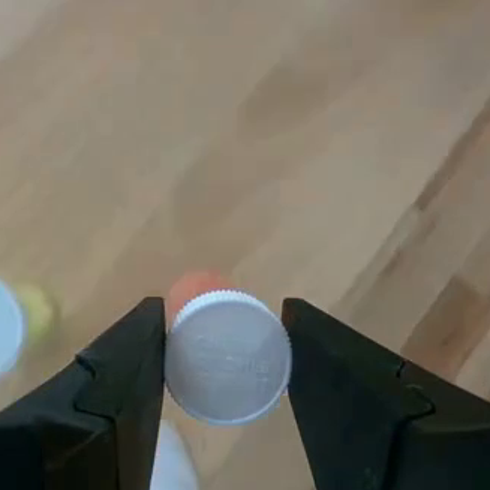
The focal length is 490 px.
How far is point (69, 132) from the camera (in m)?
0.188
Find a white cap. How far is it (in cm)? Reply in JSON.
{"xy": [230, 345], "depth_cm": 9.6}
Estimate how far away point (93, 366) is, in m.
0.072
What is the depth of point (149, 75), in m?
0.194
